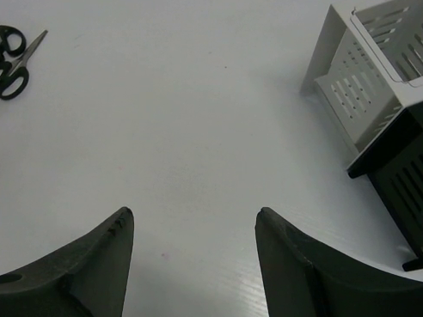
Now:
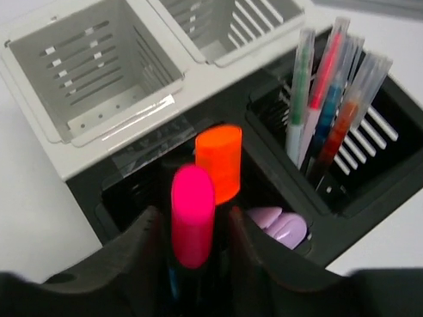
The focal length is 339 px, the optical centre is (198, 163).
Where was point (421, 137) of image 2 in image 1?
out of view
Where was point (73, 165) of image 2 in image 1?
[412, 97]
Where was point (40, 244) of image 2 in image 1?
[289, 175]
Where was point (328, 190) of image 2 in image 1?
out of view
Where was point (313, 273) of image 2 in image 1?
on the gripper
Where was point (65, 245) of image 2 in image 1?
[309, 179]
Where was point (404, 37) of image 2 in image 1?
out of view
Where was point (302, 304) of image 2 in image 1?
on the gripper
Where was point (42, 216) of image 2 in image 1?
[291, 155]
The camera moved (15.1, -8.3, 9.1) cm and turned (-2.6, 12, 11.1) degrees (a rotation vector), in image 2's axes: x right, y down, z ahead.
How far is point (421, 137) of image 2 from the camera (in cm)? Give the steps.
In image 1: out of view, so can't triangulate
Estimated depth ≈ 19.0 cm
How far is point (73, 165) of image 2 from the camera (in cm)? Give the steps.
In image 1: (412, 97)
Lens distortion: small
Without the rotation = (412, 97) rotated by (2.6, -12, -11.1) degrees = (309, 58)
Shift in x = 309 - 73 = 236 px
Pixels from centre = 309 - 198 = 111 px
Depth = (focal length · move right - pixels from centre · move ahead) / shift = (339 · 15.1 - 111 · 9.1) / 236 = (5118.9 - 1010.1) / 236 = 4108.8 / 236 = 17.4 cm
